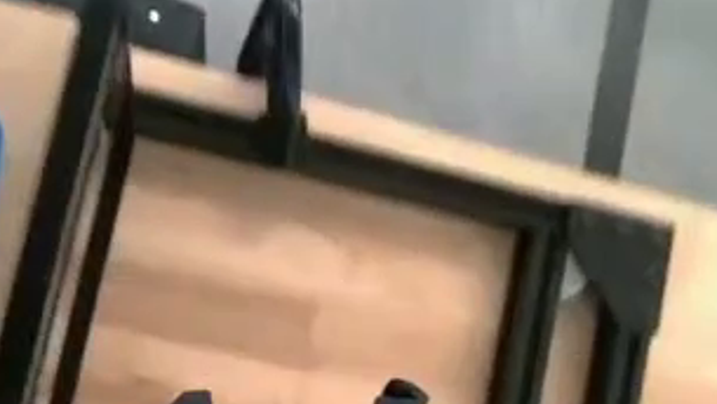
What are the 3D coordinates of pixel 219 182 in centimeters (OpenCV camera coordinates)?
(-7.3, -1.1, 39.7)

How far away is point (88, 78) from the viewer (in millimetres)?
208

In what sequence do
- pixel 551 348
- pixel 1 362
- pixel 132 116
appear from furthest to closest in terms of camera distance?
1. pixel 551 348
2. pixel 132 116
3. pixel 1 362

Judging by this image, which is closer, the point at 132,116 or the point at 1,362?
the point at 1,362

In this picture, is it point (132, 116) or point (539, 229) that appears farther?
point (539, 229)

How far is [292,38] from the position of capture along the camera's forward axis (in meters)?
0.376

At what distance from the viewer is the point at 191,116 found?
380mm

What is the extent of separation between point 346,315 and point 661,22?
4.845 ft

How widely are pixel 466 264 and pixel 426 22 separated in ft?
3.734

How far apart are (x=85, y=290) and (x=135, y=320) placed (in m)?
0.029

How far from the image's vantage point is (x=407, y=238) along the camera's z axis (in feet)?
1.392

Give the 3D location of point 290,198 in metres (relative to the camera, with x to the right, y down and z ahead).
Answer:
(-0.037, -0.002, 0.407)

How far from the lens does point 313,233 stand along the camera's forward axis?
408 millimetres

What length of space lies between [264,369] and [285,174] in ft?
0.340

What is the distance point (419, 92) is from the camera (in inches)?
58.17

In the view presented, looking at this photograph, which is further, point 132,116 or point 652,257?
point 652,257

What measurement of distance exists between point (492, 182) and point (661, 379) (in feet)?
0.503

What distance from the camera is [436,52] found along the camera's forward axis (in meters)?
1.504

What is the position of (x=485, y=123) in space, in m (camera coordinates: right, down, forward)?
(0.228, -0.142, 1.512)

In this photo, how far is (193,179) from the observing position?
392 millimetres

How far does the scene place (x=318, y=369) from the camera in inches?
15.59

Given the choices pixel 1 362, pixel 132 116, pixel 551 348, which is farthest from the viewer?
pixel 551 348

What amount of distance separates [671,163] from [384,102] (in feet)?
1.988
